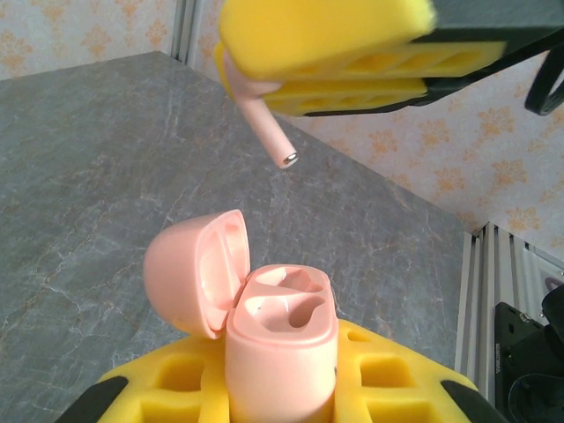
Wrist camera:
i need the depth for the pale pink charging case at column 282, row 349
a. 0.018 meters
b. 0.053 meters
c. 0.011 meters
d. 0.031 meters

b

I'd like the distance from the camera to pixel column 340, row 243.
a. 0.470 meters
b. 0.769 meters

a

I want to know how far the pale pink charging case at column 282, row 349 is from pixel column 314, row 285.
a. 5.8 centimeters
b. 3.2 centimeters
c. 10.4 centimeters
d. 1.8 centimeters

b

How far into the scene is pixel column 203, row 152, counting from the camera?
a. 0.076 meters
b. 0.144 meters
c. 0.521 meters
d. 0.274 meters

c

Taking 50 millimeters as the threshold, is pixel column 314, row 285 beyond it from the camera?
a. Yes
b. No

a

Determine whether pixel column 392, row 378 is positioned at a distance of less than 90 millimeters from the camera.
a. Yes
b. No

a

